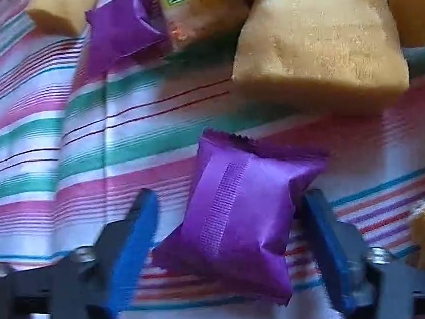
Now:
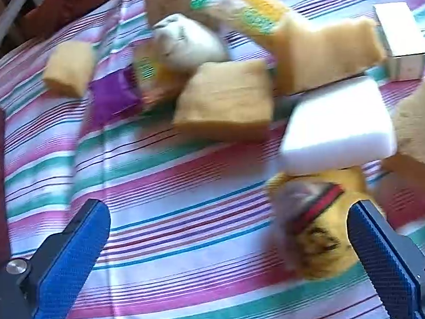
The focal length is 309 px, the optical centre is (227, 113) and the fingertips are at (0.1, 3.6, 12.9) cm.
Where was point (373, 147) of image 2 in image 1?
out of view
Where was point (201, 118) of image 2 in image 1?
[288, 71]
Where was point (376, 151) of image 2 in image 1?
out of view
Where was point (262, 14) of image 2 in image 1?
out of view
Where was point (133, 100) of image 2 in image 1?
[154, 35]
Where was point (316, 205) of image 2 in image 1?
out of view
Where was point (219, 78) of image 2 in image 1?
[314, 5]
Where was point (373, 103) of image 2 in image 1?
out of view
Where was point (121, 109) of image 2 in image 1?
[135, 49]
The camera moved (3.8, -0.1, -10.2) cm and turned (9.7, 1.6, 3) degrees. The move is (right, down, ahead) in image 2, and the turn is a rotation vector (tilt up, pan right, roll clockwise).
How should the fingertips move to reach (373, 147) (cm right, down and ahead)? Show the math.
Match in image 1: out of view, so can't triangulate
Estimated depth ~ 13.5 cm
Right of the camera ~ 7.0 cm
Down from the camera ~ 1.6 cm
Offset = (right, down, depth) - fingertips = (7.0, 1.6, 13.5) - (0.1, 3.6, 12.9) = (6.9, -2.0, 0.6) cm
If I closed now, would that point be between the fingertips? no
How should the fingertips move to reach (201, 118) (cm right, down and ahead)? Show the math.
Match in image 1: (288, 71)
Lens distortion: small
Corrected for the turn = (288, 71) rotated by (-9.7, -1.6, -3) degrees = (278, 121)
Disparity in x = 278 - 201 = 77 px
Pixels from centre = 278 - 227 = 51 px
Depth = (focal length * move right - pixels from centre * move ahead) / disparity = (309 * 3.8 - 51 * (-10.2)) / 77 = (1174.2 - (-520.2)) / 77 = 1694.4 / 77 = 22.0 cm
Right of the camera = (x - centre x) * depth / focal length = (201 - 227) * 22.0 / 309 = -1.9 cm
Down from the camera = (y - centre y) * depth / focal length = (118 - 113) * 22.0 / 309 = 0.4 cm
Offset = (right, down, depth) - fingertips = (-1.9, 0.4, 22.0) - (0.1, 3.6, 12.9) = (-2.0, -3.2, 9.1) cm
If I closed now, would that point be between the fingertips? no
